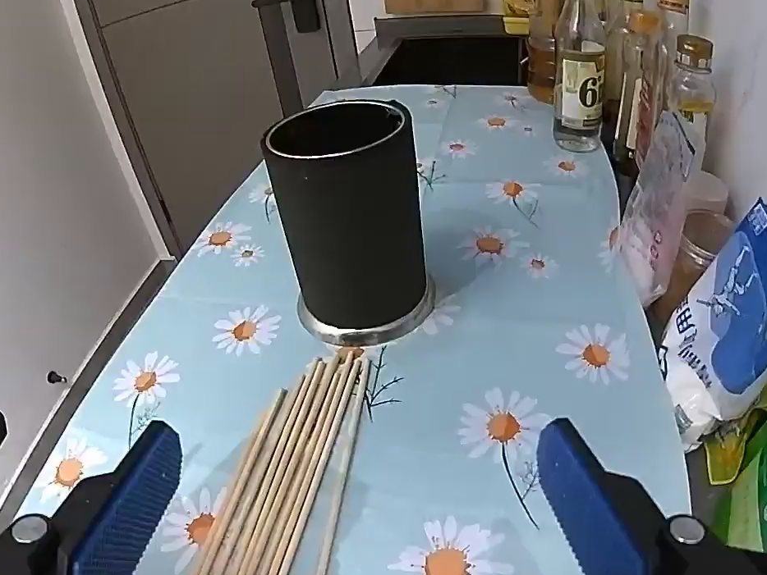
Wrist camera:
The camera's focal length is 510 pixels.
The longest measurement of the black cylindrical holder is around 19.6 cm.
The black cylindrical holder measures 10.0 cm across.
